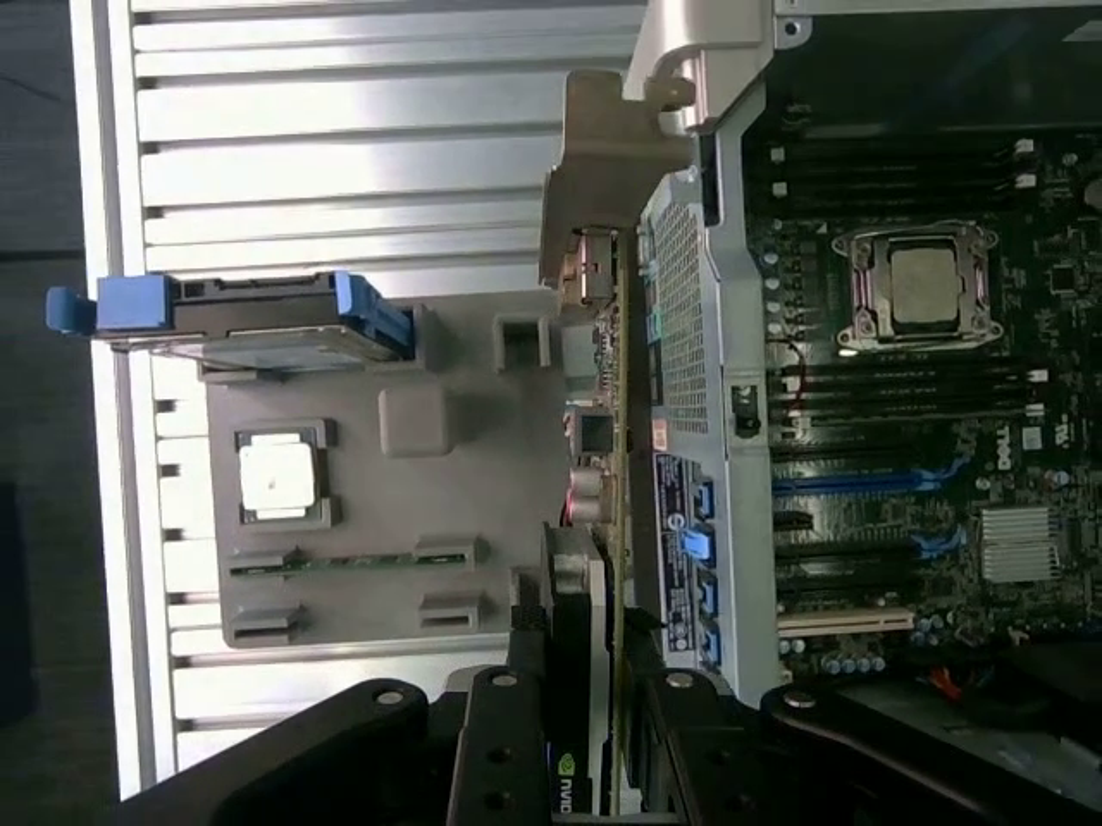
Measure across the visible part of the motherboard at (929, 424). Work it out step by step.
Physical span ≈ 30.6 cm
Edges: (922, 139), (935, 648)
Apparent span = √((935 - 922)² + (648 - 139)²) = 509 px
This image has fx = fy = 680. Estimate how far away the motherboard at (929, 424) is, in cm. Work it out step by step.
Depth = focal length · physical span / apparent span = 680 · 30.6 / 509 = 40.9 cm
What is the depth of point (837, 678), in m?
0.40
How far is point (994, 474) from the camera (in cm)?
41.1
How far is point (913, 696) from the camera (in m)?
0.39
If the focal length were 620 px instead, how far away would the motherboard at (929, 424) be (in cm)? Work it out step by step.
Depth = focal length · physical span / apparent span = 620 · 30.6 / 509 = 37.3 cm
